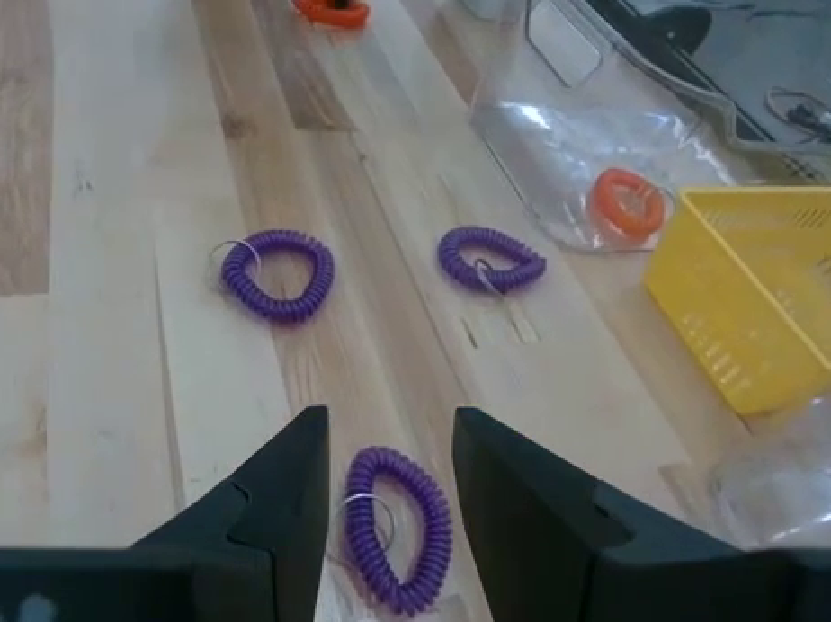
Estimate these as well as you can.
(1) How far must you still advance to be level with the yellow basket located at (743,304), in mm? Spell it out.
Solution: One hundred fifty-one millimetres
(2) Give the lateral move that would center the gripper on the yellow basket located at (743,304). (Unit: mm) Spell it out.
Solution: Right by one hundred seventy-one millimetres
